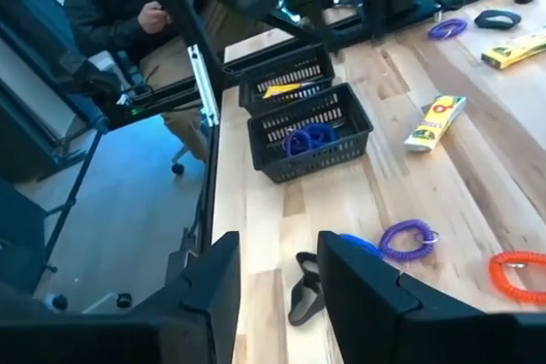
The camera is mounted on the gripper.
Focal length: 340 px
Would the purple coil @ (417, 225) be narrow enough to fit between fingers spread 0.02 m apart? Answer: No
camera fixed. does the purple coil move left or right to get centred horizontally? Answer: Left
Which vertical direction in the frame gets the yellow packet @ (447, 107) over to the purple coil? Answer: Down
